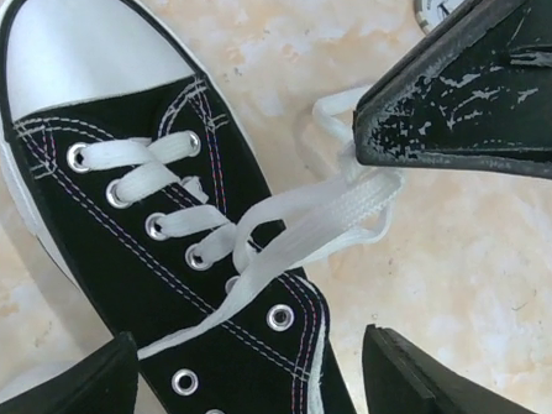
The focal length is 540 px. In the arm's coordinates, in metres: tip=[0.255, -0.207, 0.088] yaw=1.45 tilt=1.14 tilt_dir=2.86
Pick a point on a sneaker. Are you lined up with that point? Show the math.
Sneaker: at (133, 174)
Where the gripper would land if it went straight down: (220, 353)
Gap right in the image ≈ -0.034 m
Gap up in the image ≈ 0.055 m
Image right, in the arm's axes = (cos(yaw), sin(yaw)) = (cos(1.45), sin(1.45)) = (0.121, 0.993)
Image up, in the arm's axes = (-sin(yaw), cos(yaw)) = (-0.993, 0.121)
Move = gap right · image right + gap up · image up = -0.034 · (0.121, 0.993) + 0.055 · (-0.993, 0.121) = (-0.059, -0.027) m
New position = tip + move = (0.255, -0.207) + (-0.059, -0.027) = (0.196, -0.234) m
Length of the move = √((-0.059)² + (-0.027)²) = 0.065 m
Lined up (within 0.02 m)? 0.065 ≥ 0.02, so no
